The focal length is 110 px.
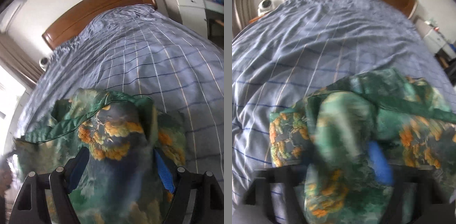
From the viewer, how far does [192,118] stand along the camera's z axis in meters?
0.15

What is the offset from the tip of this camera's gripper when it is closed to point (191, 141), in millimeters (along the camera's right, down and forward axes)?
(124, 1, 13)

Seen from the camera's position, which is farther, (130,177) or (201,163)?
(201,163)

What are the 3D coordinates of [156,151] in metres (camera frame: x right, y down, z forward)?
(0.044, 0.039, 0.092)

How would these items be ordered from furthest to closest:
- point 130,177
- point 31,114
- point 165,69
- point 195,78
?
1. point 31,114
2. point 165,69
3. point 195,78
4. point 130,177

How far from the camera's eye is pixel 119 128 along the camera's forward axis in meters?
0.11

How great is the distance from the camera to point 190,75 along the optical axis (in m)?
0.19

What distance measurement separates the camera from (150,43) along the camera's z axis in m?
0.34

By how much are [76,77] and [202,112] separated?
49.7cm

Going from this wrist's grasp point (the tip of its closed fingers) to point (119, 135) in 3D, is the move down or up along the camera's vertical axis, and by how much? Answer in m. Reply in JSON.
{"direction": "up", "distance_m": 0.022}

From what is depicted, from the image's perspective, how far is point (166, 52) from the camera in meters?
0.26

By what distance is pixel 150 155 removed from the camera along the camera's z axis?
0.10 meters

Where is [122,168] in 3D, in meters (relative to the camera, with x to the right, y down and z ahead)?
(0.009, 0.055, 0.091)

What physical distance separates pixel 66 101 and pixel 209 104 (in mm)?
403

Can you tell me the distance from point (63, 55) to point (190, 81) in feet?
4.54

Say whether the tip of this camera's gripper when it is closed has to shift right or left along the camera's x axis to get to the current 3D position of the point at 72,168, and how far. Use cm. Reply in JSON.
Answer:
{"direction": "left", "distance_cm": 4.3}

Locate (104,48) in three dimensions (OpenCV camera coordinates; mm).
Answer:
(-46, -361, 523)

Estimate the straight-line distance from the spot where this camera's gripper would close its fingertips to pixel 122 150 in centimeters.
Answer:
2.6

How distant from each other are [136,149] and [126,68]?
29.1cm

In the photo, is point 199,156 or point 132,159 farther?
point 199,156

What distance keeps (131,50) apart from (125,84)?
186 millimetres

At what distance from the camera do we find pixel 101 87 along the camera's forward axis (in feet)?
1.10

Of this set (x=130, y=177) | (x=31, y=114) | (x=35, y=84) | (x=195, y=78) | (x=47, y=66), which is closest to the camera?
(x=130, y=177)

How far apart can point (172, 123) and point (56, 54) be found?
5.369ft

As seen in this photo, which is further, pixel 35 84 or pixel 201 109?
pixel 35 84

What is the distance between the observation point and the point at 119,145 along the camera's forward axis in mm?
104

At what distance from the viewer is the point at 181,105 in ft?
0.59
